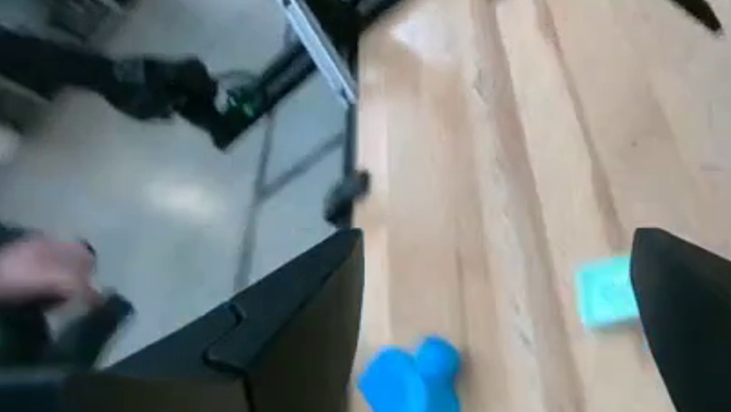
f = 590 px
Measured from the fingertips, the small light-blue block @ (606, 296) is 22 cm away.
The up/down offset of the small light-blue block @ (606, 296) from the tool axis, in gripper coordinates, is 12 cm down.
